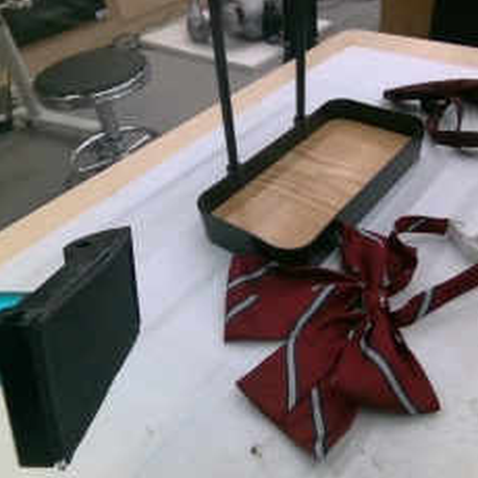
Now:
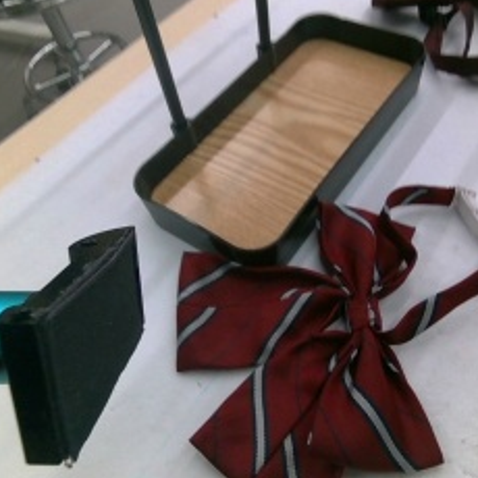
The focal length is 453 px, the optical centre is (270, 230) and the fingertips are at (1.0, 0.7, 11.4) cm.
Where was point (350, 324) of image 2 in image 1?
[365, 306]
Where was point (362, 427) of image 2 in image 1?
[375, 378]
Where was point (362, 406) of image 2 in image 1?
[376, 360]
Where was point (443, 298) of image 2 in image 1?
[439, 290]
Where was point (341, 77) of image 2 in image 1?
[359, 145]
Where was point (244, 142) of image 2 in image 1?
[281, 185]
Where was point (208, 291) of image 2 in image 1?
[252, 284]
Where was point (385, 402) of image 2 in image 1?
[394, 361]
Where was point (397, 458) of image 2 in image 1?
[404, 402]
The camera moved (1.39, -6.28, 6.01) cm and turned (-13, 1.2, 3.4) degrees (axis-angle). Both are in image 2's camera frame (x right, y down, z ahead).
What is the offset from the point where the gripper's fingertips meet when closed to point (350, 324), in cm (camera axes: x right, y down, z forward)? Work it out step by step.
Same point in image 1: (365, 306)
Lens distortion: small
Corrected for the turn = (365, 306) rotated by (13, -1.2, -3.4) degrees = (355, 197)
Parallax in y = 197 − 324 = -127 px
Pixels from centre = 197 − 230 = -33 px
Depth = (focal length × move down − pixels from centre × move ahead) ÷ parallax = (453 × (-6.28) − (-33) × 6.01) ÷ (-127) = (-2844.84 − (-198.33)) ÷ (-127) = -2646.51 ÷ (-127) = 20.8 cm
Right of the camera = (x − centre x) × depth ÷ focal length = (350 − 270) × 20.8 ÷ 453 = 3.7 cm
Down from the camera = (y − centre y) × depth ÷ focal length = (324 − 230) × 20.8 ÷ 453 = 4.3 cm
From the fingertips = (right, down, depth) − fingertips = (3.7, 4.3, 20.8) − (1.0, 0.7, 11.4) = (2.7, 3.6, 9.4) cm
If I closed now, would that point be between the fingertips? no
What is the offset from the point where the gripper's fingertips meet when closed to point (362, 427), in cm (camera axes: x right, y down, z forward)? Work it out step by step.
Same point in image 1: (375, 378)
Lens distortion: small
Corrected for the turn = (375, 378) rotated by (13, -1.2, -3.4) degrees = (366, 264)
Parallax in y = 264 − 427 = -163 px
Pixels from centre = 264 − 230 = 34 px
Depth = (focal length × move down − pixels from centre × move ahead) ÷ parallax = (453 × (-6.28) − 34 × 6.01) ÷ (-163) = (-2844.84 − 204.34) ÷ (-163) = -3049.18 ÷ (-163) = 18.7 cm
Right of the camera = (x − centre x) × depth ÷ focal length = (362 − 270) × 18.7 ÷ 453 = 3.8 cm
Down from the camera = (y − centre y) × depth ÷ focal length = (427 − 230) × 18.7 ÷ 453 = 8.1 cm
From the fingertips = (right, down, depth) − fingertips = (3.8, 8.1, 18.7) − (1.0, 0.7, 11.4) = (2.8, 7.4, 7.3) cm
If I closed now, would that point be between the fingertips? no
